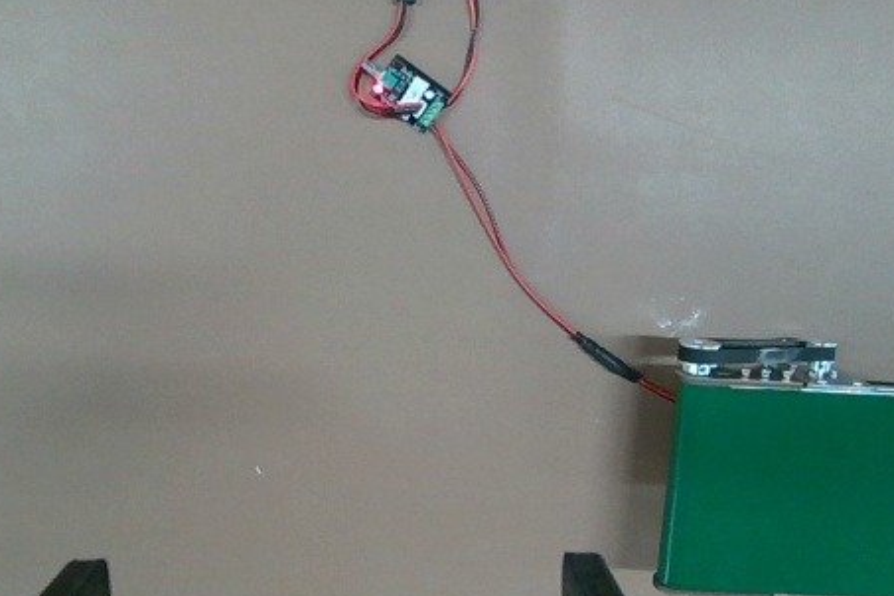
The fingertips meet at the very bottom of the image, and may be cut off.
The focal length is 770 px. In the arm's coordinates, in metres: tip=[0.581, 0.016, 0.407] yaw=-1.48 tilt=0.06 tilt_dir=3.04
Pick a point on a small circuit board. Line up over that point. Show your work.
Small circuit board: pixel (403, 87)
Where the gripper would land: (382, 283)
Offset right in the image ≈ 0.019 m
Offset up in the image ≈ 0.142 m
Image right, in the arm's axes = (cos(yaw), sin(yaw)) = (cos(-1.48), sin(-1.48)) = (0.091, -0.996)
Image up, in the arm's axes = (-sin(yaw), cos(yaw)) = (0.996, 0.091)
Move = offset right · image right + offset up · image up = 0.019 · (0.091, -0.996) + 0.142 · (0.996, 0.091) = (0.143, -0.006) m
Target = tip + move = (0.581, 0.016) + (0.143, -0.006) = (0.724, 0.010) m
Length of the move = √(0.143² + (-0.006)²) = 0.143 m
Lined up to begin with (within 0.02 m)? 0.143 ≥ 0.02, so no
